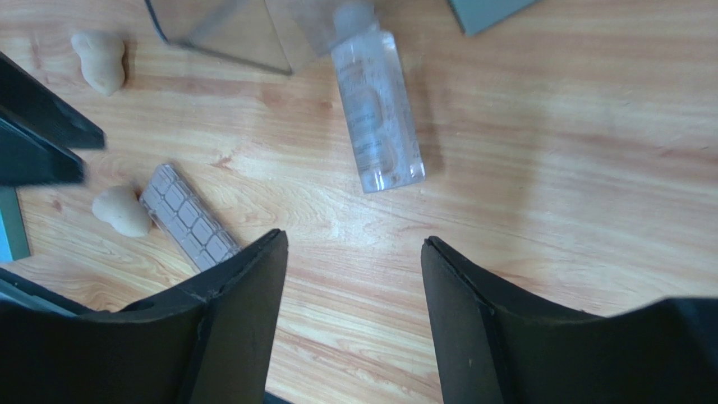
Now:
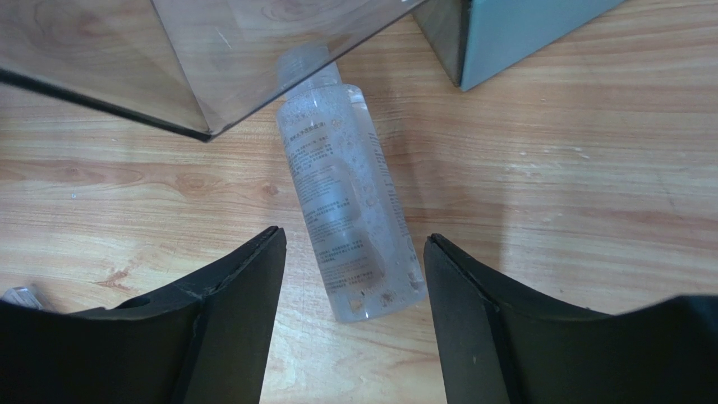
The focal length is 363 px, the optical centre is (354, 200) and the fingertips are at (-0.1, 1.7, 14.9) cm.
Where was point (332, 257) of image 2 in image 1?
[362, 150]
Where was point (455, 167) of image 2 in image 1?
[458, 94]
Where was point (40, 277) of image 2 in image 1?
[175, 158]
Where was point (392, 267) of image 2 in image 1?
[401, 159]
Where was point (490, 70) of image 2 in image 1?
[490, 19]
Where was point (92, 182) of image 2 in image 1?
[205, 93]
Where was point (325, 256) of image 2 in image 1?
[358, 150]
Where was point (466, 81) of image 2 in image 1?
[468, 28]
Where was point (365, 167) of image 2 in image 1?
[388, 93]
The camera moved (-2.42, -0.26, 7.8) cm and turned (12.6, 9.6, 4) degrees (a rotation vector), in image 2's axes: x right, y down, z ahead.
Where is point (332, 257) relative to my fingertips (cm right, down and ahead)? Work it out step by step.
In image 1: (362, 150)
Lens distortion: small
Without the rotation = (362, 150) rotated by (-12.6, -9.6, -4) degrees = (300, 232)
Shift in x = 300 - 332 = -32 px
Pixels from centre = 300 - 354 = -54 px
Depth = (focal length × move right - pixels from centre × move ahead) / shift = (363 × (-2.42) - (-54) × 7.8) / (-32) = (-878.46 - (-421.2)) / (-32) = -457.26 / (-32) = 14.3 cm
Right of the camera = (x - centre x) × depth / focal length = (332 - 354) × 14.3 / 363 = -0.9 cm
Down from the camera = (y - centre y) × depth / focal length = (257 - 200) × 14.3 / 363 = 2.2 cm
Offset = (right, down, depth) - fingertips = (-0.9, 2.2, 14.3) - (-0.1, 1.7, 14.9) = (-0.8, 0.5, -0.6) cm
Is that point where the fingertips would close? yes
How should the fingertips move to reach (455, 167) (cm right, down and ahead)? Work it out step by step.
In image 1: (458, 94)
Lens distortion: small
Without the rotation = (458, 94) rotated by (-12.6, -9.6, -4) degrees = (387, 174)
Shift in x = 387 - 455 = -68 px
Pixels from centre = 387 - 354 = 33 px
Depth = (focal length × move right - pixels from centre × move ahead) / shift = (363 × (-2.42) - 33 × 7.8) / (-68) = (-878.46 - 257.4) / (-68) = -1135.86 / (-68) = 16.7 cm
Right of the camera = (x - centre x) × depth / focal length = (455 - 354) × 16.7 / 363 = 4.6 cm
Down from the camera = (y - centre y) × depth / focal length = (167 - 200) × 16.7 / 363 = -1.5 cm
Offset = (right, down, depth) - fingertips = (4.6, -1.5, 16.7) - (-0.1, 1.7, 14.9) = (4.7, -3.2, 1.8) cm
Is that point where the fingertips would close? no
